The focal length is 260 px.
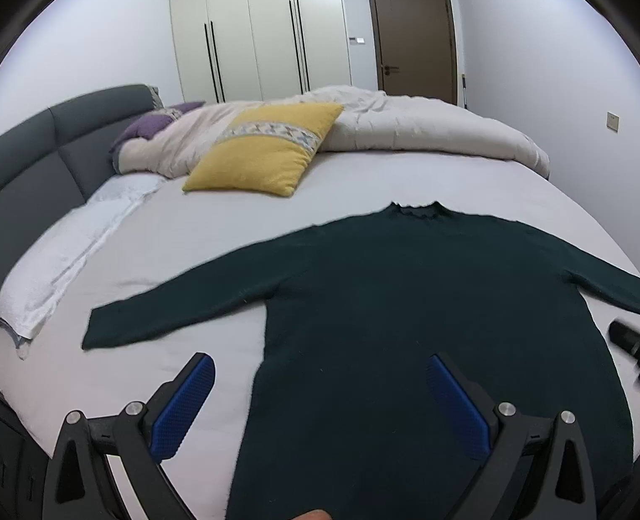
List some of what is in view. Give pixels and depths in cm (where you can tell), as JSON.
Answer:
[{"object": "headboard", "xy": [38, 156]}, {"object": "bed", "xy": [360, 190], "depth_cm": 55.0}, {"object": "sweater", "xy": [402, 303], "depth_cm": 27.5}]

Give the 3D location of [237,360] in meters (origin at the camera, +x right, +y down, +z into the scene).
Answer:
(-0.088, 0.105, 0.250)

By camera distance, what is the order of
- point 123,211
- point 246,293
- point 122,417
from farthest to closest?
point 123,211, point 246,293, point 122,417

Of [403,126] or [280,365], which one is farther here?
[403,126]

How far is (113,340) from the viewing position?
274mm

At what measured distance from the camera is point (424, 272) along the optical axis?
312 millimetres

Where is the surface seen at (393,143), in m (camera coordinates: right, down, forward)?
(0.233, -0.377, 0.746)

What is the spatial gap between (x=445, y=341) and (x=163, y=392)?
233 mm

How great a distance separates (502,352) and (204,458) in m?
0.29

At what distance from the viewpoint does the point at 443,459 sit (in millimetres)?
123

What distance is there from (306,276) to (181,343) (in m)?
0.18

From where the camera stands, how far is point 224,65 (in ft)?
5.75

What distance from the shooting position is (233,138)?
0.65 metres

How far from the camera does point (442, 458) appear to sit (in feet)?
0.41

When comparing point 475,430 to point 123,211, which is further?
point 123,211

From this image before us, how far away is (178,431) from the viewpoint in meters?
0.07

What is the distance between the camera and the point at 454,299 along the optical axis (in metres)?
0.26

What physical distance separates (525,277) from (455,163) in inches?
20.42
